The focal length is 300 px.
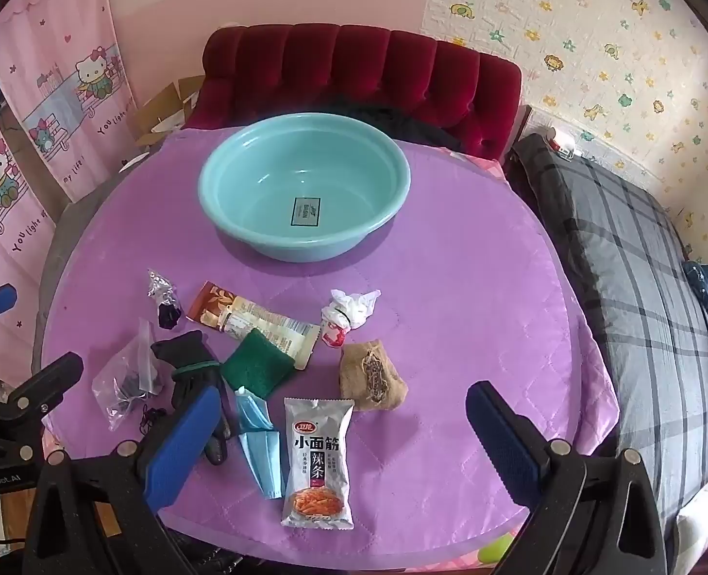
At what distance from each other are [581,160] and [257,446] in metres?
1.560

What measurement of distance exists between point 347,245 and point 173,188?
0.340 m

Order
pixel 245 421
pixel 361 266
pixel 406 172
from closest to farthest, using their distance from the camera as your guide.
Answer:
pixel 245 421
pixel 406 172
pixel 361 266

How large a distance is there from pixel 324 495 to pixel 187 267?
33.2 cm

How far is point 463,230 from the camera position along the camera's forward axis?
0.428m

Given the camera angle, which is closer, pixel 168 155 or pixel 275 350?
pixel 275 350

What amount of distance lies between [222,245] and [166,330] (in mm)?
143

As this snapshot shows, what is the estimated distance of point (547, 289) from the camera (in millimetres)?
383

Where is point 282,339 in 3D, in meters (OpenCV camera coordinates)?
(-0.078, 0.057, 0.318)

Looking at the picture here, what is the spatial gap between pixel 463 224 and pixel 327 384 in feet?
1.020

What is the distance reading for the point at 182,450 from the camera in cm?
7.3

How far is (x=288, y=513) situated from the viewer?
22.7cm

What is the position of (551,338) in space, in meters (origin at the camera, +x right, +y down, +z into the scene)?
(0.276, 0.068, 0.345)

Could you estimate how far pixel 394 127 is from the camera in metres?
0.844

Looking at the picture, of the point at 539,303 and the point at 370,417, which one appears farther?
the point at 539,303

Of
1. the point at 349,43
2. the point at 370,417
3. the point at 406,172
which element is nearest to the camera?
the point at 370,417

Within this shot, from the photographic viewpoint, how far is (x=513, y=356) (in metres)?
0.331

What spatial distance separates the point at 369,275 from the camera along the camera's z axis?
383mm

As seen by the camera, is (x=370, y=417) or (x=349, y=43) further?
(x=349, y=43)

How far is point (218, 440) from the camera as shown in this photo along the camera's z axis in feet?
0.823

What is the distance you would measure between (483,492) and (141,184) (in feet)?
2.334

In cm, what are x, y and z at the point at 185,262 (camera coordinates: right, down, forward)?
(-23.4, -3.7, 36.9)

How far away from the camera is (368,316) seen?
0.353 metres
